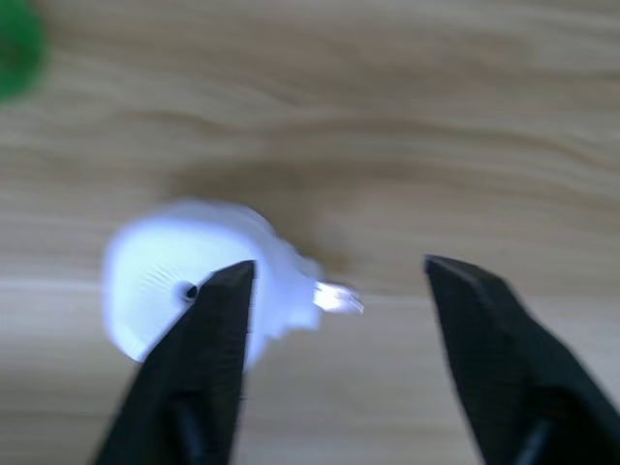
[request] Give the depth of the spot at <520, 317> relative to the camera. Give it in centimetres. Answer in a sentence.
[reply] The distance from the camera to the spot at <520, 317> is 7.1 cm.
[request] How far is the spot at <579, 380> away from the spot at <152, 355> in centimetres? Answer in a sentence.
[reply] Measured point to point, the spot at <579, 380> and the spot at <152, 355> are 7.4 cm apart.
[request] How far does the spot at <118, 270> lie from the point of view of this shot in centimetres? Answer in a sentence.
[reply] Seen from the camera, the spot at <118, 270> lies at a depth of 12.1 cm.
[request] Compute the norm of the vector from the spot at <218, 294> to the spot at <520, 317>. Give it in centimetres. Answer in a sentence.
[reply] The distance separating the spot at <218, 294> and the spot at <520, 317> is roughly 6.0 cm.
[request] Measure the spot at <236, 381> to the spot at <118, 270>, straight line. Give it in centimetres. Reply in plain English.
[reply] Straight-line distance, the spot at <236, 381> to the spot at <118, 270>: 6.6 cm.
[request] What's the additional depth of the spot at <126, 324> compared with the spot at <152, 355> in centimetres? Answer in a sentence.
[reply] The depth gap between the spot at <152, 355> and the farther spot at <126, 324> is 5.2 cm.
